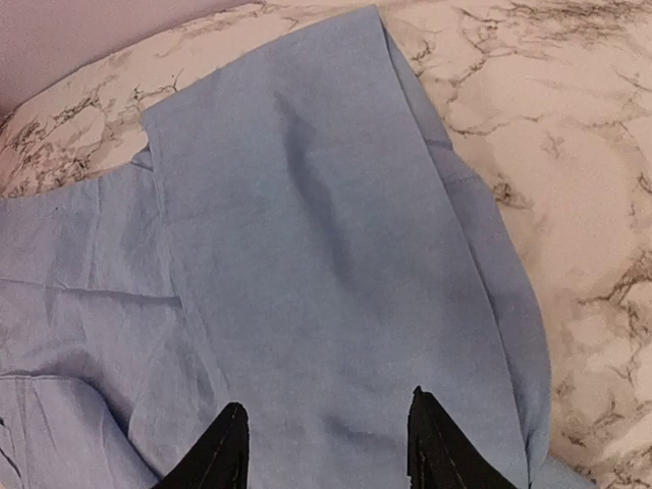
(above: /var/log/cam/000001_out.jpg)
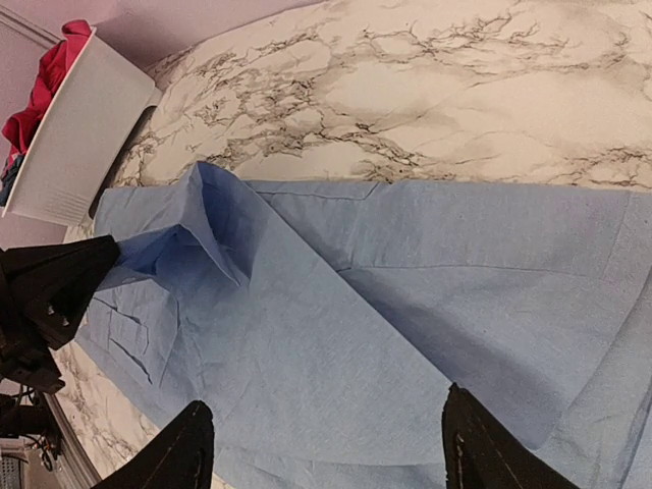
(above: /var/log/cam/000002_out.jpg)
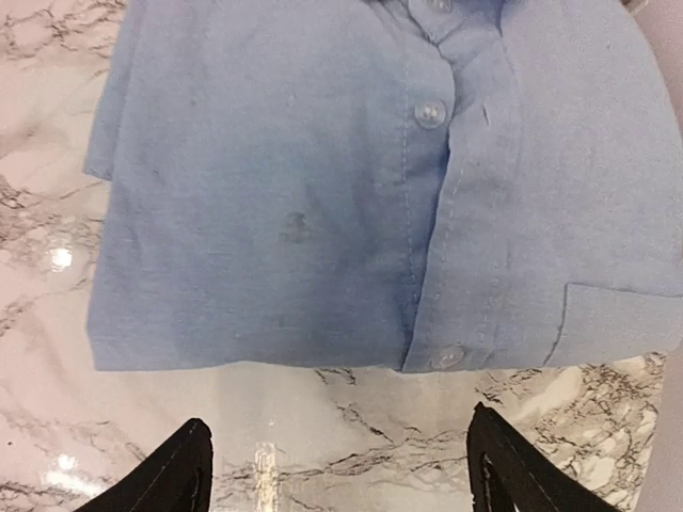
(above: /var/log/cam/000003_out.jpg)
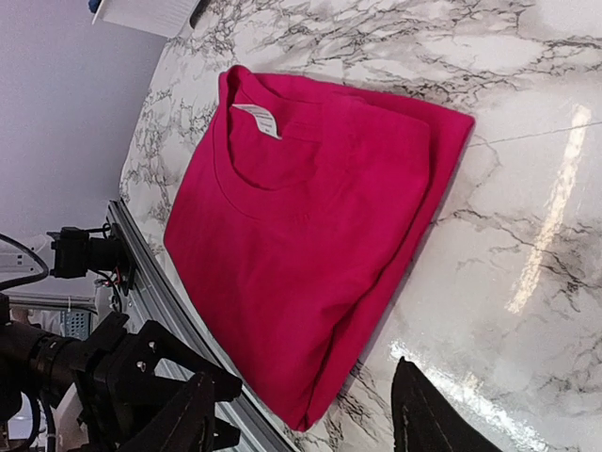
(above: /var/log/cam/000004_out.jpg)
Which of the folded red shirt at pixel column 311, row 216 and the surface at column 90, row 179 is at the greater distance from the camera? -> surface at column 90, row 179
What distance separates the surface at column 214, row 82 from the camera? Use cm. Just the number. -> 37
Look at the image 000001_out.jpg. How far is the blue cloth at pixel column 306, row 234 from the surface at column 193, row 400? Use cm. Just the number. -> 12
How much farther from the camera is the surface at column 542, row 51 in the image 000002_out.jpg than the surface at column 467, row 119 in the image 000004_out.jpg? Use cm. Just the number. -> 6
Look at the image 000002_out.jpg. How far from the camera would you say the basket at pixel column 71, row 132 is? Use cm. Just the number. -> 43
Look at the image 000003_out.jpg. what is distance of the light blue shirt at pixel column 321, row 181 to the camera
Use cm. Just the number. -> 12
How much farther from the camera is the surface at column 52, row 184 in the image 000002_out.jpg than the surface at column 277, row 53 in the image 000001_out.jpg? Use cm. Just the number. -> 25
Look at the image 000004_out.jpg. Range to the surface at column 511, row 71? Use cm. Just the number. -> 13
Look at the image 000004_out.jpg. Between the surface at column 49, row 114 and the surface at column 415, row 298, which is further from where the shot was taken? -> surface at column 49, row 114
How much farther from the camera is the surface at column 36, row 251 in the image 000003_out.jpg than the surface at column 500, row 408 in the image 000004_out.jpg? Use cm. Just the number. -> 3
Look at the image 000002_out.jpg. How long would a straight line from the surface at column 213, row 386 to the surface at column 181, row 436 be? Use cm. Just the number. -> 22
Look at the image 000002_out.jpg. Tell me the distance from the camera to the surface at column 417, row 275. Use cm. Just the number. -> 22
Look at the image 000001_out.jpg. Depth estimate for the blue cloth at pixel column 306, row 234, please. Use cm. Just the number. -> 17
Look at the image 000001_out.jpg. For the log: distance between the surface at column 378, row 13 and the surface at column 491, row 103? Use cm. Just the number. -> 10
